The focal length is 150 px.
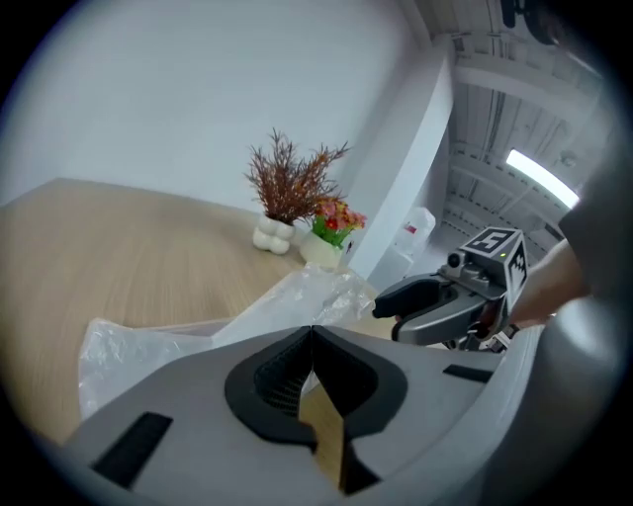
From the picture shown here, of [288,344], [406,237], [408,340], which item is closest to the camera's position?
[288,344]

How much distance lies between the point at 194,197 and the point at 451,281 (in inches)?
29.30

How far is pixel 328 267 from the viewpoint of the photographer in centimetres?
40.8

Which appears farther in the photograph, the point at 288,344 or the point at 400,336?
the point at 400,336

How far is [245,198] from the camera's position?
0.599 meters

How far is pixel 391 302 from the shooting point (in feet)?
0.526

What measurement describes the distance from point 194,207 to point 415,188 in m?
1.426

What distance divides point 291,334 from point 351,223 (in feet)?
0.986

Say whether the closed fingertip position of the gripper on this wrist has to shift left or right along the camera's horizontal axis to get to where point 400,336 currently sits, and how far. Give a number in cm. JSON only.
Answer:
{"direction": "right", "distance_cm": 6.8}

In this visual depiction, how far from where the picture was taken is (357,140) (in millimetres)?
796

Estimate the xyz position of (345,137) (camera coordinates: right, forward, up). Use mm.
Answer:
(181, 738, 663)

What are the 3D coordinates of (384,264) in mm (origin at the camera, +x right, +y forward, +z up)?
(695, 1409, -129)

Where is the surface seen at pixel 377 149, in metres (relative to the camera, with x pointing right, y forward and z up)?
(0.421, 0.847, 0.685)

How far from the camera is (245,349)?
0.072m

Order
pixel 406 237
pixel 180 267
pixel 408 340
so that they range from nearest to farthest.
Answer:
pixel 408 340 → pixel 180 267 → pixel 406 237

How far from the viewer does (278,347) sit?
7.5cm

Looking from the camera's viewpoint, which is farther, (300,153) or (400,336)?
(300,153)

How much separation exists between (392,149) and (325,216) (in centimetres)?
85.0

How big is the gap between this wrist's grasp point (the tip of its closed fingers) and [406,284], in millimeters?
123

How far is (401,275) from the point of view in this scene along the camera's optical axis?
1308 millimetres

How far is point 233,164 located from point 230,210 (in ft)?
0.605

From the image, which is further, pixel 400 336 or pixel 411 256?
pixel 411 256

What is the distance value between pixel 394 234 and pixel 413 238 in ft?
0.891

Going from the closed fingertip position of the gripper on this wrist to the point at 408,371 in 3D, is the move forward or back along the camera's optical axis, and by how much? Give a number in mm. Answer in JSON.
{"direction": "back", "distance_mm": 63}

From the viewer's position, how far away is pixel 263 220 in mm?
332

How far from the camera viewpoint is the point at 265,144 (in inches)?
21.02

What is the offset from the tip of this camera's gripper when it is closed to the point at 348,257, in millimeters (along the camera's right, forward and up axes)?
(210, 832, 15)
